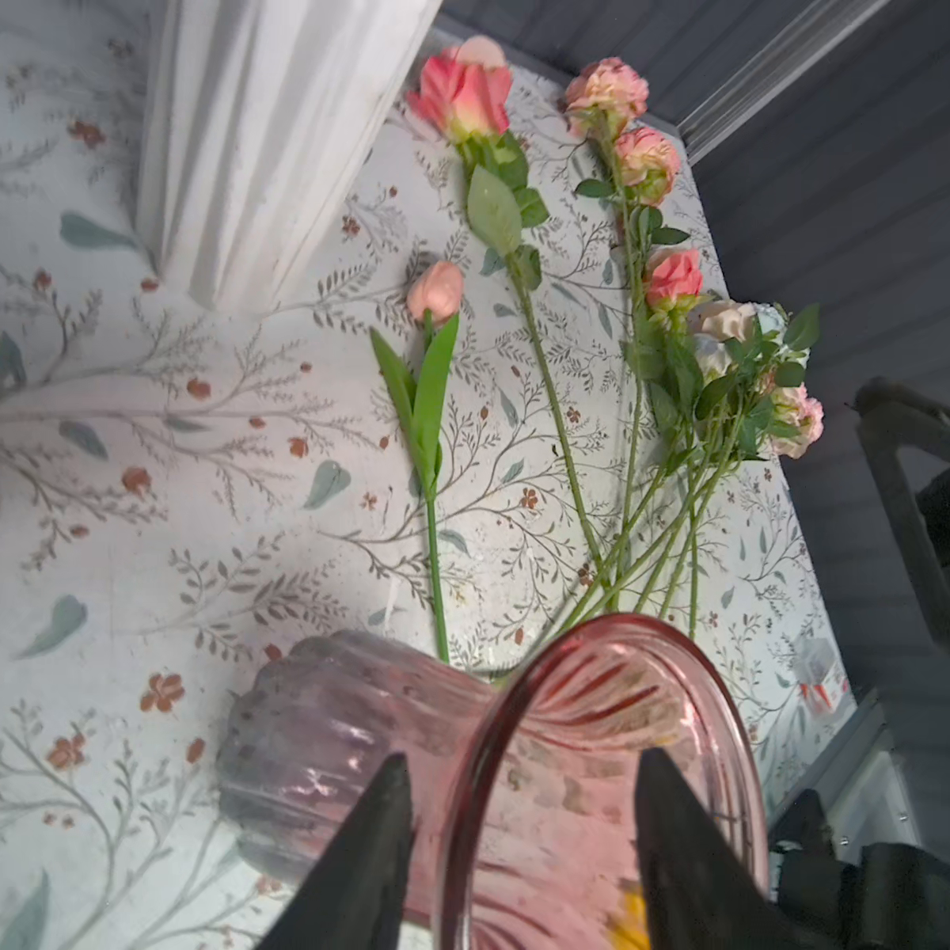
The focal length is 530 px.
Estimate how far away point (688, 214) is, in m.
0.668
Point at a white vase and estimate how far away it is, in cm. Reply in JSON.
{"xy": [277, 81], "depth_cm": 17.7}
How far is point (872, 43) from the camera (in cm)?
59.4
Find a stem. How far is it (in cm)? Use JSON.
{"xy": [525, 298], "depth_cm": 44.0}
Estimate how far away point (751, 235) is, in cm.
71.9
